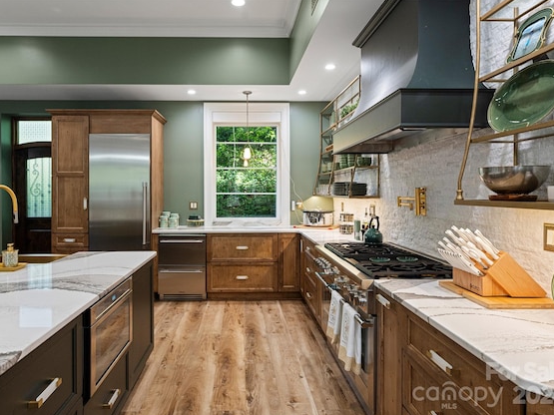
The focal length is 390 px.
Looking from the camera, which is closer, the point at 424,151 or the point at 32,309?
the point at 32,309

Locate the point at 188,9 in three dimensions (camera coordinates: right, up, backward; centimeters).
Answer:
(-94, 210, -408)

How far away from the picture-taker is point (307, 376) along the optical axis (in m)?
2.83

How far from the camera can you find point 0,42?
4.43 meters

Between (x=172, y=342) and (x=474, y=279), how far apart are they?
2.66 metres

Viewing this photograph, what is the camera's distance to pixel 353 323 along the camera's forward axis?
226 centimetres

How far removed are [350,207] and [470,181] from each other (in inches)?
97.2

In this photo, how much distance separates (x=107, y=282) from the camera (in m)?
1.96

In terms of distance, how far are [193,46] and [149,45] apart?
0.52m

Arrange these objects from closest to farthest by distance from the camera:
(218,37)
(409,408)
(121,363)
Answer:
(409,408) < (121,363) < (218,37)

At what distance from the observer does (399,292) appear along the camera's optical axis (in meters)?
1.81

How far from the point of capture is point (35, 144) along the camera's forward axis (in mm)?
5319

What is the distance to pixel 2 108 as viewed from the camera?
5.13 metres

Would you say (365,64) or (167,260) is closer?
(365,64)

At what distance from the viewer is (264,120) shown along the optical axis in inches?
214

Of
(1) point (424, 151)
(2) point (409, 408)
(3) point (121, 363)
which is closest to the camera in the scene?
(2) point (409, 408)

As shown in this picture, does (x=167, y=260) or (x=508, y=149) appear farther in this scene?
(x=167, y=260)

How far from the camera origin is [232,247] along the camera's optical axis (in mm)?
4786

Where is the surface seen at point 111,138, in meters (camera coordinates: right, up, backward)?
(-2.01, 0.84, -4.65)

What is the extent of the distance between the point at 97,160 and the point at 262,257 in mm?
2331

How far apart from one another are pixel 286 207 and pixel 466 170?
10.9 ft

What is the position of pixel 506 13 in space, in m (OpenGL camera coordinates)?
(1.15, 0.97, -1.96)

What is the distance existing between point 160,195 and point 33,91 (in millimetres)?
1989
